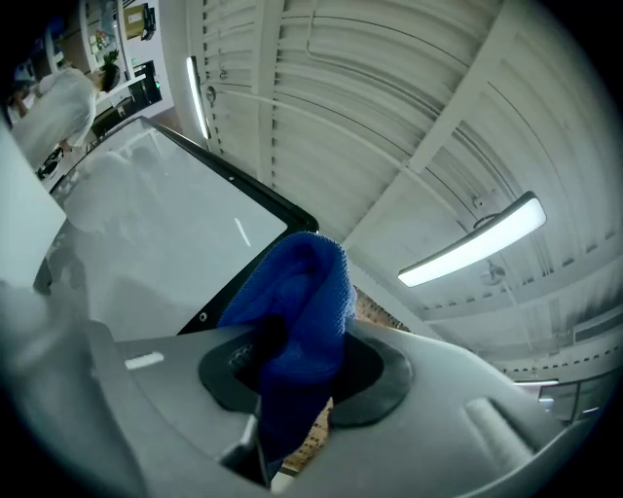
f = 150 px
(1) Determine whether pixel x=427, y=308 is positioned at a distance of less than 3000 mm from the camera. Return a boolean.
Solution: true
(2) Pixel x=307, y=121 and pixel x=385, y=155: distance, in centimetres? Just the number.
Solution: 80.3
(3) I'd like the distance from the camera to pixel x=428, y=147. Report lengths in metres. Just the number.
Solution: 0.573
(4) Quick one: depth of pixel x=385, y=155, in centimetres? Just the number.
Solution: 78.2
